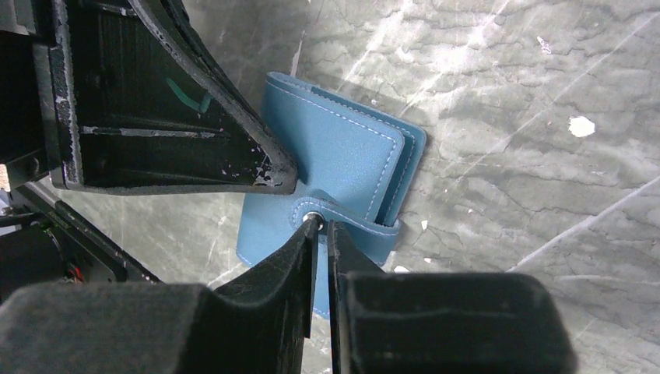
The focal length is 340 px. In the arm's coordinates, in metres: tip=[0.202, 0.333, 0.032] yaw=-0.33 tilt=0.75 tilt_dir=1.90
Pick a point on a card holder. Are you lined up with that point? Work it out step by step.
Card holder: pixel (353, 147)
Spot straight below the gripper: (349, 210)
Error right in the picture ~ 0.012 m
Error up in the picture ~ 0.036 m
Picture right, in the arm's axes = (cos(yaw), sin(yaw)) = (cos(-0.33), sin(-0.33)) = (0.946, -0.324)
Picture up, in the arm's axes = (-sin(yaw), cos(yaw)) = (0.324, 0.946)
Move = error right * picture right + error up * picture up = 0.012 * (0.946, -0.324) + 0.036 * (0.324, 0.946) = (0.023, 0.030) m
Target = tip + move = (0.202, 0.333) + (0.023, 0.030) = (0.225, 0.363) m
Distance to move = sqrt(0.023**2 + 0.030**2) = 0.038 m
Lined up (within 0.02 m)? 0.038 >= 0.02, so no
